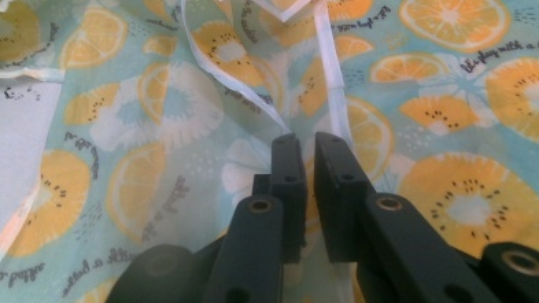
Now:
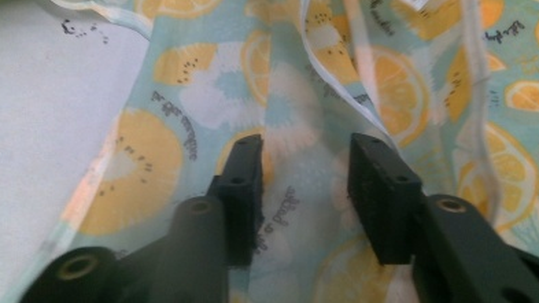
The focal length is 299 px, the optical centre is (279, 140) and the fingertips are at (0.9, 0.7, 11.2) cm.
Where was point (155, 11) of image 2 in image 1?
[66, 66]
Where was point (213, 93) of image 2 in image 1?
[114, 123]
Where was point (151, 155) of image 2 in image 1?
[65, 184]
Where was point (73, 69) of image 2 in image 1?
[11, 126]
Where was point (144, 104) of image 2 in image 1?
[59, 145]
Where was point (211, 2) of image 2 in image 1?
[115, 47]
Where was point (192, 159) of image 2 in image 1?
[95, 179]
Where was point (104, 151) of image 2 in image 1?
[34, 188]
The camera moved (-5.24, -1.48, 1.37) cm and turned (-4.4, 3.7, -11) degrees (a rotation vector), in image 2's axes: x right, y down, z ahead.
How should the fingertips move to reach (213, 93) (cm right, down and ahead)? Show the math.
Match in image 1: (114, 123)
Lens distortion: small
With the camera's turn undone = (114, 123) rotated by (4.4, -3.7, 11) degrees = (95, 64)
Shift in x = 95 − 213 = -118 px
Pixels from centre = 95 − 279 = -184 px
Depth = (focal length × move right − pixels from centre × move ahead) / shift = (299 × (-5.24) − (-184) × 1.37) / (-118) = (-1566.76 − (-252.08)) / (-118) = -1314.68 / (-118) = 11.1 cm
Right of the camera = (x − centre x) × depth / focal length = (213 − 279) × 11.1 / 299 = -2.5 cm
Down from the camera = (y − centre y) × depth / focal length = (93 − 140) × 11.1 / 299 = -1.7 cm
Offset = (right, down, depth) − fingertips = (-2.5, -1.7, 11.1) − (0.9, 0.7, 11.2) = (-3.4, -2.4, -0.1) cm
Would closing now pinch that exact spot? no
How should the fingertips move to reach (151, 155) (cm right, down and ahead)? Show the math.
Match in image 1: (65, 184)
Lens distortion: small
With the camera's turn undone = (65, 184) rotated by (4.4, -3.7, 11) degrees = (33, 117)
Shift in x = 33 − 151 = -118 px
Pixels from centre = 33 − 279 = -246 px
Depth = (focal length × move right − pixels from centre × move ahead) / shift = (299 × (-5.24) − (-246) × 1.37) / (-118) = (-1566.76 − (-337.02)) / (-118) = -1229.74 / (-118) = 10.4 cm
Right of the camera = (x − centre x) × depth / focal length = (151 − 279) × 10.4 / 299 = -4.5 cm
Down from the camera = (y − centre y) × depth / focal length = (155 − 140) × 10.4 / 299 = 0.5 cm
Offset = (right, down, depth) − fingertips = (-4.5, 0.5, 10.4) − (0.9, 0.7, 11.2) = (-5.4, -0.2, -0.8) cm
Would closing now pinch that exact spot? no
